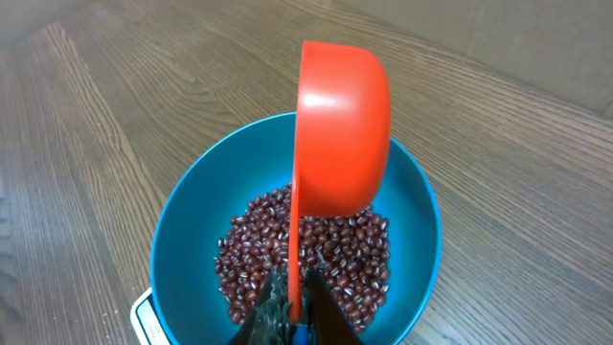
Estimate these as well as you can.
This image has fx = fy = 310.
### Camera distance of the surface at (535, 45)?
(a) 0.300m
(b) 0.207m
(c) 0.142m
a

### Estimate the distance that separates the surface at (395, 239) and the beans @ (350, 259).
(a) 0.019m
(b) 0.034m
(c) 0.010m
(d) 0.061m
b

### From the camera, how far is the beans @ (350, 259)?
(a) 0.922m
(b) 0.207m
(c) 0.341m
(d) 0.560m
b

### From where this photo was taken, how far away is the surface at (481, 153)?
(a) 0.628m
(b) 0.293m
b

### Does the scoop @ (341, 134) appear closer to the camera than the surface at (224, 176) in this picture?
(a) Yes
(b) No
a

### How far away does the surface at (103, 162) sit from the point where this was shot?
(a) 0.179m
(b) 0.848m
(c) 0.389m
c

